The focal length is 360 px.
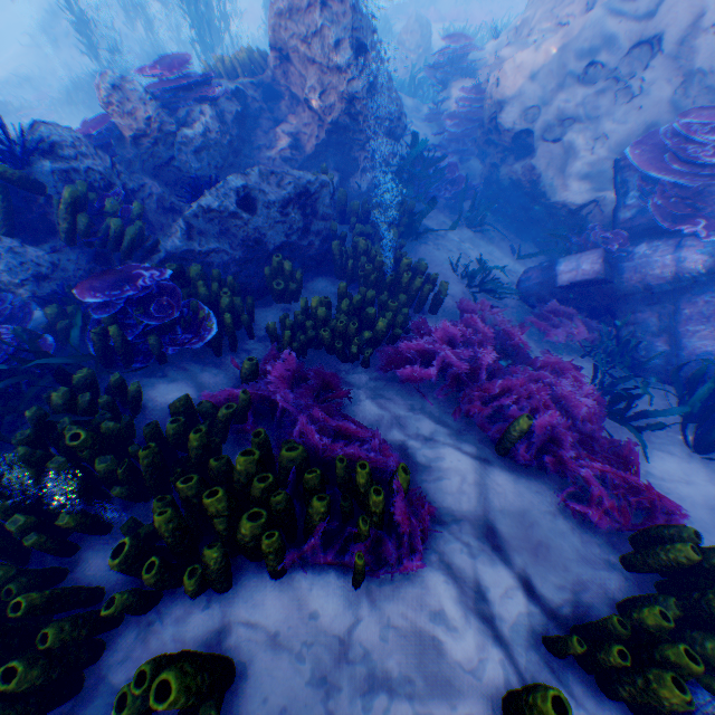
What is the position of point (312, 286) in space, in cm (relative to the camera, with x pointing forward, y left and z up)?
(609, 77, 121)

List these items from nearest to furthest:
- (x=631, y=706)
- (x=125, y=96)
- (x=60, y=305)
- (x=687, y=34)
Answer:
(x=631, y=706) → (x=60, y=305) → (x=125, y=96) → (x=687, y=34)

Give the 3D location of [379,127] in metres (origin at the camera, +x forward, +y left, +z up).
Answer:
(7.56, -0.46, 4.85)

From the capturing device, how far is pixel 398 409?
169 inches

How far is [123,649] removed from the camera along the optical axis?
8.01 ft

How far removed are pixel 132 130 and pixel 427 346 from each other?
19.5ft

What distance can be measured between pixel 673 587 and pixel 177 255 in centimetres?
623

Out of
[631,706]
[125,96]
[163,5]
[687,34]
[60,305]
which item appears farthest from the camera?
[163,5]

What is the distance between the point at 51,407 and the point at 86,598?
1.78 metres

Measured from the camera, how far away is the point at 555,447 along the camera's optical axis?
367 centimetres

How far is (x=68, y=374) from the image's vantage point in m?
3.48

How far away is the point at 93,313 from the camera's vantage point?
4047 mm

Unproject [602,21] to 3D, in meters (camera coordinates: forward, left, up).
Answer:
(7.11, -4.87, 6.67)

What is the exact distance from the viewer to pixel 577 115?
24.6ft

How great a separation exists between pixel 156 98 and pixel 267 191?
11.3 feet

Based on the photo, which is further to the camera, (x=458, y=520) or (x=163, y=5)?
(x=163, y=5)

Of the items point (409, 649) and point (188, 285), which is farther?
point (188, 285)

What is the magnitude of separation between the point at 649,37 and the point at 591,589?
31.6 ft

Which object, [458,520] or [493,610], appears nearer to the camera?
[493,610]

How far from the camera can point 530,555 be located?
2.82 metres

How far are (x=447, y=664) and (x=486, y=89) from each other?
11.0 metres

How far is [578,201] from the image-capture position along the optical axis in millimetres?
7289

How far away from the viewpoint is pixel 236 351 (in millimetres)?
4746
